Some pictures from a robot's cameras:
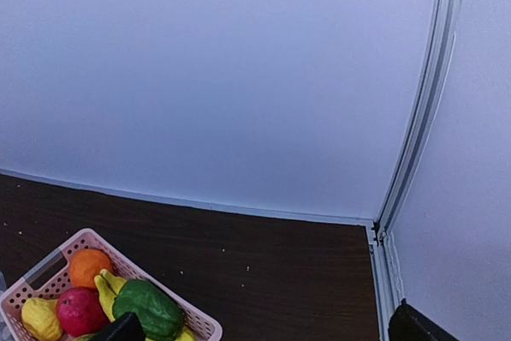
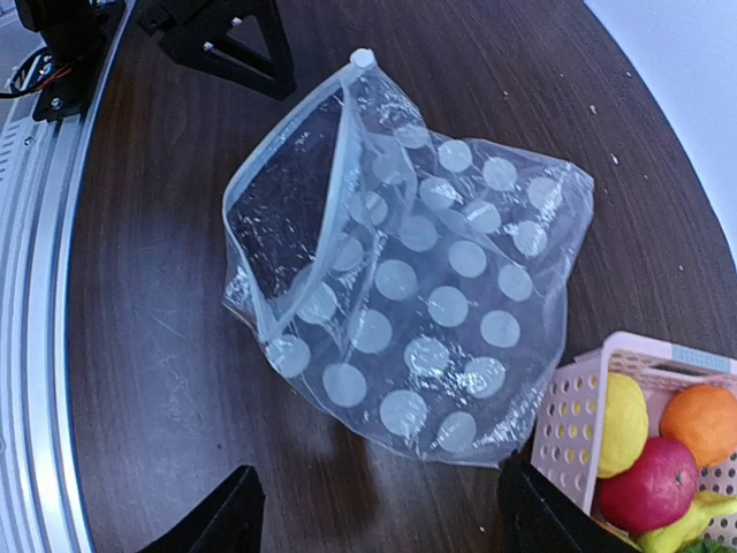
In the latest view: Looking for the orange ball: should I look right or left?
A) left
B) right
B
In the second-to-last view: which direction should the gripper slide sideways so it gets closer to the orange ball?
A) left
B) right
A
